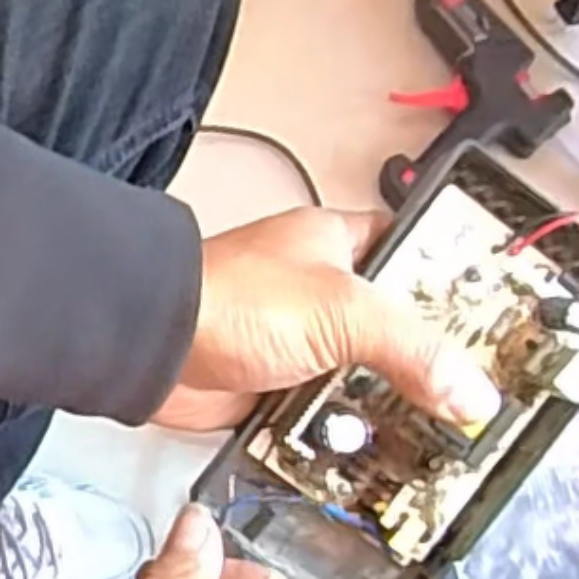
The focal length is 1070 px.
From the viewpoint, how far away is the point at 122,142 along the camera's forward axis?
1.282 ft

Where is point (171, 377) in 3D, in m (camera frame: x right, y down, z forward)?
(-0.039, 0.029, 0.349)

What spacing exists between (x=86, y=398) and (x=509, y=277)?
167mm

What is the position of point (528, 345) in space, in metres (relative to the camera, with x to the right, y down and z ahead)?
(0.088, 0.022, 0.415)

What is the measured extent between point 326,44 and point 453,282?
0.532 metres

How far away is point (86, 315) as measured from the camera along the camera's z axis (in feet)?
1.079

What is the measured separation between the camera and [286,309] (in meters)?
0.351

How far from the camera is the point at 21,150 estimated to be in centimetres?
33.1

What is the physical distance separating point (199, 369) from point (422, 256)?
10.5 centimetres

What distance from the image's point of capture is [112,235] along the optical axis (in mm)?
331

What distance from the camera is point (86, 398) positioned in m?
0.354

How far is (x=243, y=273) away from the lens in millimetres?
356

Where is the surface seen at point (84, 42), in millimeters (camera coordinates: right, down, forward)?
(-70, -83, 365)

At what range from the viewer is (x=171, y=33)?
15.09 inches

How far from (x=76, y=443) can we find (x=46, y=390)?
0.457m

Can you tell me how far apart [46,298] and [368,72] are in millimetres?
615

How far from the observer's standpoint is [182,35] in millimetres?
387
